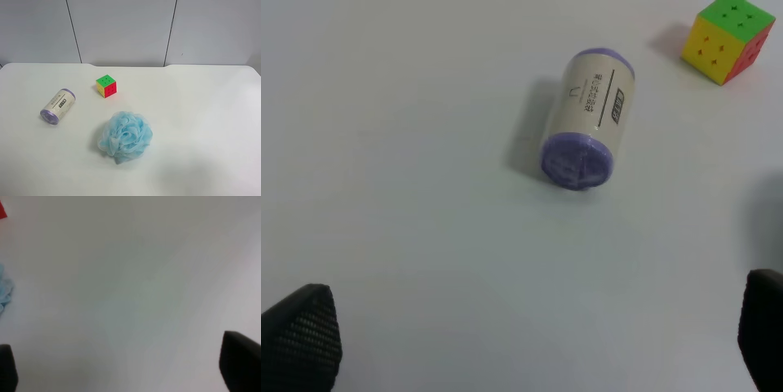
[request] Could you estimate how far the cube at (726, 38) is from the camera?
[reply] Its depth is about 0.470 m.
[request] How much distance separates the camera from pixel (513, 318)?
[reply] 0.370 m or so.
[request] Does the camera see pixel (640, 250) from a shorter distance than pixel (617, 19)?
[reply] yes
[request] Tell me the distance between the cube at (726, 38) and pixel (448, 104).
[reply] Estimated: 0.270 m.
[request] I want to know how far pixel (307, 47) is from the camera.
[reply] 0.513 m, roughly.
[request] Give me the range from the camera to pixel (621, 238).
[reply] Maybe 0.409 m.
